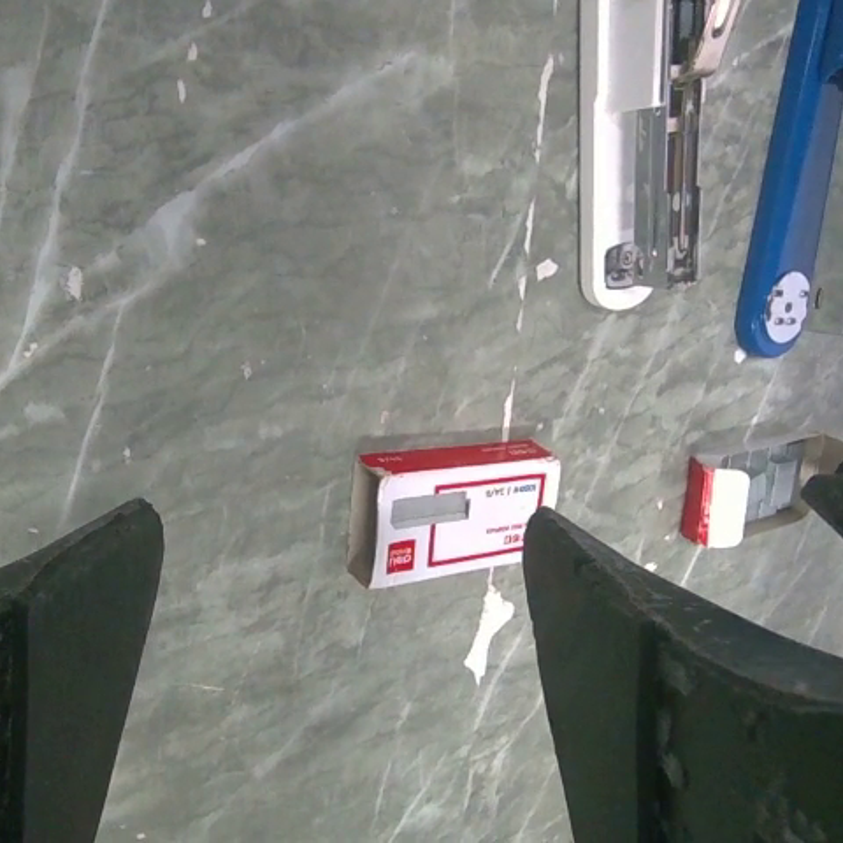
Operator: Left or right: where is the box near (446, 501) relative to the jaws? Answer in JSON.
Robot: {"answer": "right"}
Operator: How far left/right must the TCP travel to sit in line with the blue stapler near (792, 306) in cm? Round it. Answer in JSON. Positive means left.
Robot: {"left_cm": -17}
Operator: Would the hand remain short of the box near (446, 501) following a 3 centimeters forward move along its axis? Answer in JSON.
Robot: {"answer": true}
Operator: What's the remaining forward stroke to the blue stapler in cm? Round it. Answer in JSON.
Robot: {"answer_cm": 15}
